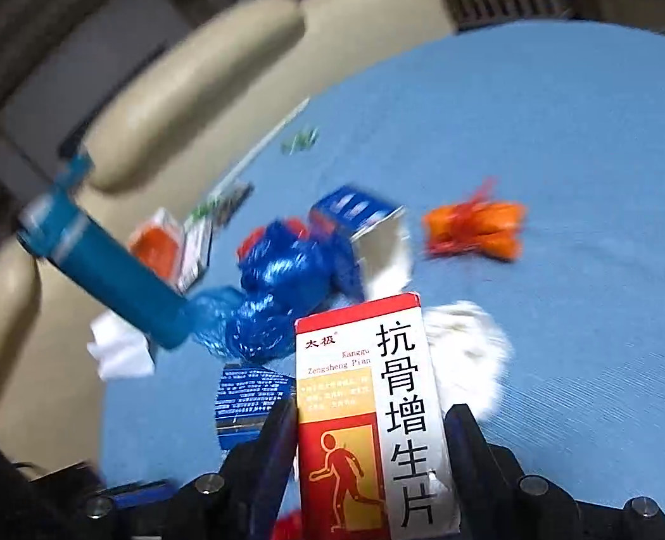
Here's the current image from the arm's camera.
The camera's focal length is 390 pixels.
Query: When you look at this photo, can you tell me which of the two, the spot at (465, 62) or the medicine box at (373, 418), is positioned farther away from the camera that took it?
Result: the spot at (465, 62)
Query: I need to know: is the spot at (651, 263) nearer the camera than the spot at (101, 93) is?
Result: yes
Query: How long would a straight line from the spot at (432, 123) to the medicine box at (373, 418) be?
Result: 38.6 centimetres
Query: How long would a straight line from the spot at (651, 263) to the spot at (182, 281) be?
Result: 46.9 centimetres
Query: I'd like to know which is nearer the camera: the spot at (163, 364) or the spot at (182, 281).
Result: the spot at (163, 364)
